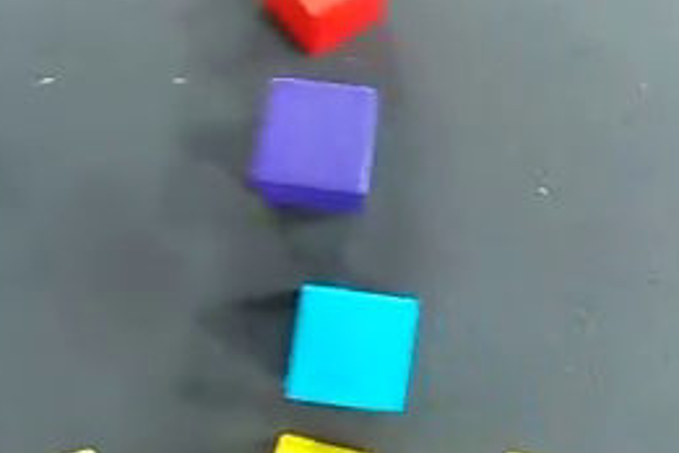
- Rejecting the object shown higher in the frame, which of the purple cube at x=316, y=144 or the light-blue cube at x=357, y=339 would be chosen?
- The light-blue cube.
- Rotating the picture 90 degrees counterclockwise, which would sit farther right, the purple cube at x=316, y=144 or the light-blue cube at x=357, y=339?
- The light-blue cube.
